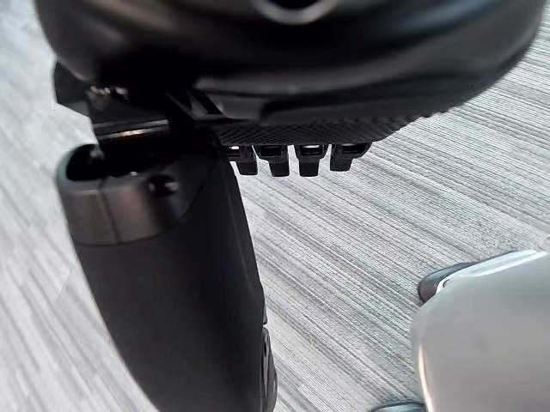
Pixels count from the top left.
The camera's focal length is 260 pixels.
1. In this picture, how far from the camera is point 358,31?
~42 millimetres.
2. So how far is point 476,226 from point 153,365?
~609 millimetres.
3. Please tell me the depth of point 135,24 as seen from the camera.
~41 millimetres.
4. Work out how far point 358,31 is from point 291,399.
~709 millimetres.
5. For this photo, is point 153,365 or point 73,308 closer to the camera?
Point 153,365.
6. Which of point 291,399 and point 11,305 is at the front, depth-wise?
Point 291,399.
